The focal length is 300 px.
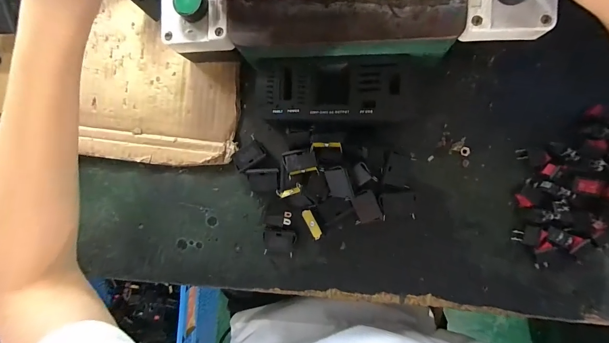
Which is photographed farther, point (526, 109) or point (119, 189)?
point (119, 189)

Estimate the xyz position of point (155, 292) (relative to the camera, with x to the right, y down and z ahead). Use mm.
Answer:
(-461, 375, 929)

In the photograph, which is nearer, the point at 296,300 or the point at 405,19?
the point at 405,19

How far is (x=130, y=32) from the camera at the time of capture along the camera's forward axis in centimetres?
33.8

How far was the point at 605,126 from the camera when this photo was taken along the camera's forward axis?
0.859 ft

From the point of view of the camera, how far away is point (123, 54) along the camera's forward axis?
0.341 m

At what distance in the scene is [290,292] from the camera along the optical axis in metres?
0.323

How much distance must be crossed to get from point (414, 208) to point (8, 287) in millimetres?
341

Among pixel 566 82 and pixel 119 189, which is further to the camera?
pixel 119 189

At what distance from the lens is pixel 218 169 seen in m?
0.332

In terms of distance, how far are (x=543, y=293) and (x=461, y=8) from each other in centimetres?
26.8

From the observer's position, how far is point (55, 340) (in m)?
0.209

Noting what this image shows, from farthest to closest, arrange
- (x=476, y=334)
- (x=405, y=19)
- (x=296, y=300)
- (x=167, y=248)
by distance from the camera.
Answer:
1. (x=476, y=334)
2. (x=296, y=300)
3. (x=167, y=248)
4. (x=405, y=19)

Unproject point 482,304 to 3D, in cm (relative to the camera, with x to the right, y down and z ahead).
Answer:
(17.4, 13.0, 29.4)

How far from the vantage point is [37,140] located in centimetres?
20.4

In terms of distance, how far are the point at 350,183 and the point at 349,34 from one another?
132 mm

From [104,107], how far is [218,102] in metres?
0.134

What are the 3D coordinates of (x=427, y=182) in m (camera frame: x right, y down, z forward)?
(0.123, 0.011, 0.301)

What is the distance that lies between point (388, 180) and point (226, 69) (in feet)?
0.684

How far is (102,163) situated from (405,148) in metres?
0.336

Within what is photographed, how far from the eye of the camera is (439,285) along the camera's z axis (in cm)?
30.2

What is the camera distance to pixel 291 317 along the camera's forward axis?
41.0cm

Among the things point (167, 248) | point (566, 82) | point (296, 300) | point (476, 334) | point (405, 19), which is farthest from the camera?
point (476, 334)
